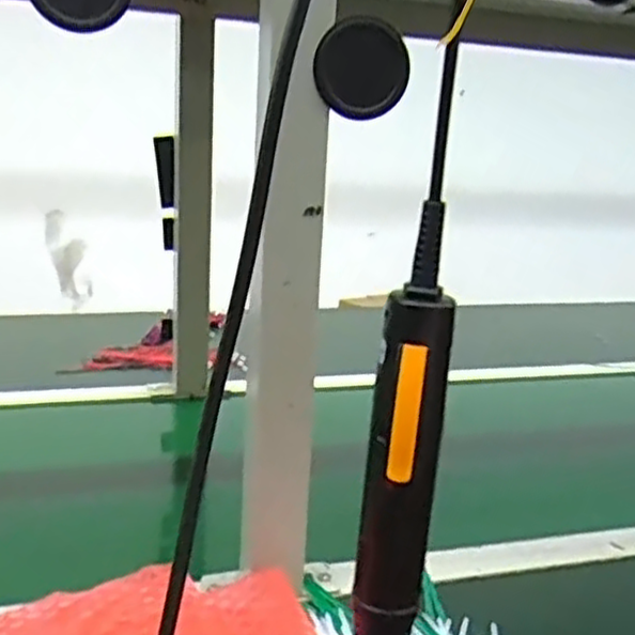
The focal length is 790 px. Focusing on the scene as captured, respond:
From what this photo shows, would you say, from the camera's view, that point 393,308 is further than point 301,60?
No

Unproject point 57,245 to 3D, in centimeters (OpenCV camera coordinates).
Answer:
(-86.3, -24.0, 263.9)

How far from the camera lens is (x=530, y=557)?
2.147 ft

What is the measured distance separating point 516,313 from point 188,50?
94.8 centimetres

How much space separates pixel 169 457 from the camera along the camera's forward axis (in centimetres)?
103.7

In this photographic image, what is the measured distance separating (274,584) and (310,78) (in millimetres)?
340

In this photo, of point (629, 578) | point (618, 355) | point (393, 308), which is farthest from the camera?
point (618, 355)

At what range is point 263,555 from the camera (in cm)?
59.7

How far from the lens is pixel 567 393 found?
3.664 ft

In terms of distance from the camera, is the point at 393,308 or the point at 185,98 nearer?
the point at 393,308

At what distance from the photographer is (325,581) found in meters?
0.609

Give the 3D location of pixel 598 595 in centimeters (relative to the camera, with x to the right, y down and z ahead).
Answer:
(21.6, 21.4, 60.7)

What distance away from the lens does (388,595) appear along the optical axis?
38.1 cm

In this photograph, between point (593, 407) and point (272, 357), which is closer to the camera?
point (272, 357)

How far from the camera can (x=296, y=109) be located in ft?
1.642

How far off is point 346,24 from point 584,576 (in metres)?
0.459

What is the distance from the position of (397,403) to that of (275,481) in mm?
255

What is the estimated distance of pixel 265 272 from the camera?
0.520m

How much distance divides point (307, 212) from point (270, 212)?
2.4cm

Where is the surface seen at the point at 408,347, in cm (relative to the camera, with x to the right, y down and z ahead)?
(4.0, 1.3, 34.2)

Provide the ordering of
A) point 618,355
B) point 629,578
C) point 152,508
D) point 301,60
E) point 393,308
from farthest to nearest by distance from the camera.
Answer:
point 618,355 → point 152,508 → point 629,578 → point 301,60 → point 393,308

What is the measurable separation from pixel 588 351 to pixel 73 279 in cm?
174.2

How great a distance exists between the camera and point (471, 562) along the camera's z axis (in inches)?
25.45
